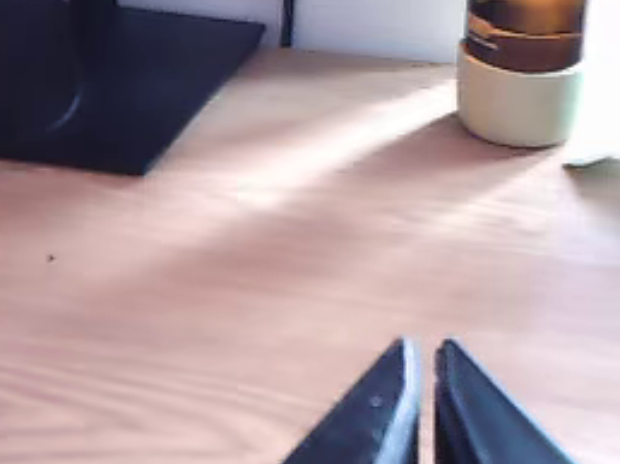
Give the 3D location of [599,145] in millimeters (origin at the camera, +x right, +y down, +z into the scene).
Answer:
(140, -41, 514)

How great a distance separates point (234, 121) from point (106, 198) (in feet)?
0.291

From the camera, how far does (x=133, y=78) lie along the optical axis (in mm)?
546

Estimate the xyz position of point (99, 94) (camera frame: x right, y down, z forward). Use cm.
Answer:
(-10.0, -6.6, 53.0)

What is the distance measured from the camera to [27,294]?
403mm

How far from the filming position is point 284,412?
35.1cm

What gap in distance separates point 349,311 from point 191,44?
0.787ft

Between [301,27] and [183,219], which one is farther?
[301,27]

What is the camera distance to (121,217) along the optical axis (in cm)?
45.0

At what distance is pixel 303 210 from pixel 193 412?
128 millimetres

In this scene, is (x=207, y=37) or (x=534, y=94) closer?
(x=534, y=94)

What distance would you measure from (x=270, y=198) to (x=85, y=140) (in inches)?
3.56

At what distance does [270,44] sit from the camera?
62.3 cm

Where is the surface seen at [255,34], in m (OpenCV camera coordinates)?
(-0.030, -0.109, 0.601)

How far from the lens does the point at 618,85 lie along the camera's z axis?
22.69 inches

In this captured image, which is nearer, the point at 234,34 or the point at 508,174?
the point at 508,174

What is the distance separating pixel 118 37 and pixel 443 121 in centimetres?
18.3

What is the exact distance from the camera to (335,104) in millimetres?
547

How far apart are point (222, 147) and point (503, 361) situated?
18.8 cm

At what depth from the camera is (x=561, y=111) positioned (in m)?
0.507

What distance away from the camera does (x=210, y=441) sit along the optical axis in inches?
13.41
